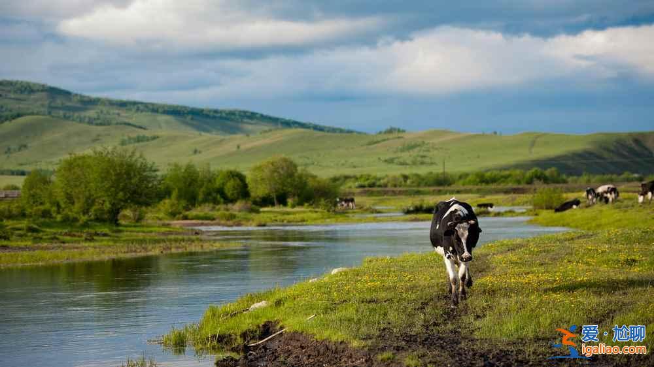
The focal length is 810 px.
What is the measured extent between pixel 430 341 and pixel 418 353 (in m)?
0.86

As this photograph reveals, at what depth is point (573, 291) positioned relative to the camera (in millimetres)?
18797

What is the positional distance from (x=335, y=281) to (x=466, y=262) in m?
5.80

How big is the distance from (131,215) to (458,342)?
6595 cm

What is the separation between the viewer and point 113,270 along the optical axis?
39.6 m

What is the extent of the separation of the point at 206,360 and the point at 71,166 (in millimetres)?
61050

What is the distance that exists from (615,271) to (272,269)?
61.6ft

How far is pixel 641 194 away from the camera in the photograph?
61.8 metres

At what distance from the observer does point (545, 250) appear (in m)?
29.3

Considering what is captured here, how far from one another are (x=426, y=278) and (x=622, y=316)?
7543 mm

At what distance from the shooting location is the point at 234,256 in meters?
46.2

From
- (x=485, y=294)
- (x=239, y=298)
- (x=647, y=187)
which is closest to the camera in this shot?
(x=485, y=294)

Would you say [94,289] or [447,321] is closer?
[447,321]

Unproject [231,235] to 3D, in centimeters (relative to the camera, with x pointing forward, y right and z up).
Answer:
(6850, -809, -442)

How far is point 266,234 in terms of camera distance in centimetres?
6981

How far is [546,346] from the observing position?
1455 cm

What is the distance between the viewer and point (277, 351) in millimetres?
16891

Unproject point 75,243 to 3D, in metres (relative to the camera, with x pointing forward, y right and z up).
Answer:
(51.25, -16.00, -3.85)

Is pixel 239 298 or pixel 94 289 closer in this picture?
pixel 239 298

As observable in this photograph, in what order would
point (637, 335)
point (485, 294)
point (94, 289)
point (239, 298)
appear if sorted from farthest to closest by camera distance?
point (94, 289), point (239, 298), point (485, 294), point (637, 335)

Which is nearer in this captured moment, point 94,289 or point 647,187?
point 94,289

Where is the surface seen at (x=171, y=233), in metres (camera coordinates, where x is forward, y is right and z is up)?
(65.19, -12.63, -4.05)

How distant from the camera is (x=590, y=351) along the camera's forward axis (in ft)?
46.5
